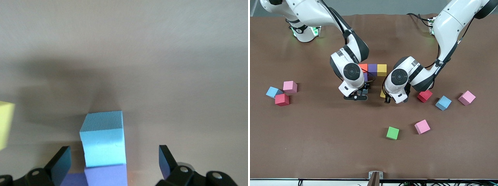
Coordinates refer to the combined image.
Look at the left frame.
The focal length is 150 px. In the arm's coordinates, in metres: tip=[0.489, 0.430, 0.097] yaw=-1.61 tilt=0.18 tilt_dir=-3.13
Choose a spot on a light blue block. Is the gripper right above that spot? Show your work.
Light blue block: at (104, 143)
Going straight down, the gripper lands at: (116, 128)
Gap right in the picture ~ -0.017 m
Gap up in the picture ~ -0.021 m
Picture right, in the arm's axes = (cos(yaw), sin(yaw)) = (cos(-1.61), sin(-1.61)) = (-0.039, -0.999)
Picture up, in the arm's axes = (-sin(yaw), cos(yaw)) = (0.999, -0.039)
Move = gap right * picture right + gap up * picture up = -0.017 * (-0.039, -0.999) + (-0.021) * (0.999, -0.039) = (-0.020, 0.018) m
Goal = tip + move = (0.489, 0.430) + (-0.020, 0.018) = (0.469, 0.448) m
Length of the move = sqrt((-0.020)**2 + 0.018**2) = 0.027 m
Lined up (within 0.02 m)? 0.027 >= 0.02, so no
